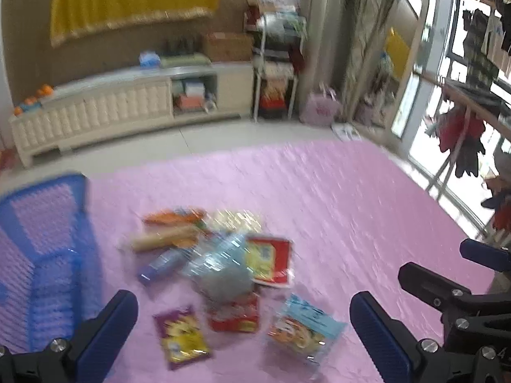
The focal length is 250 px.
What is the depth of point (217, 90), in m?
1.517
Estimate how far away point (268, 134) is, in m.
1.606
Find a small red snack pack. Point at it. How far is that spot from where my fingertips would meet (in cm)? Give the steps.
Where the fingertips would meet: at (241, 283), depth ≈ 13.1 cm
Small red snack pack: at (239, 315), depth ≈ 28.8 cm
Forward = object depth − fingertip depth = 28.8 − 13.1 = 15.7 cm
Right of the fingertips ≈ -0.3 cm
Down from the fingertips ≈ 8.3 cm
Total distance = √(forward² + right² + down²) = √(15.7² + (-0.3)² + 8.3²) = 17.8 cm
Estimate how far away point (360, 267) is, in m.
0.354
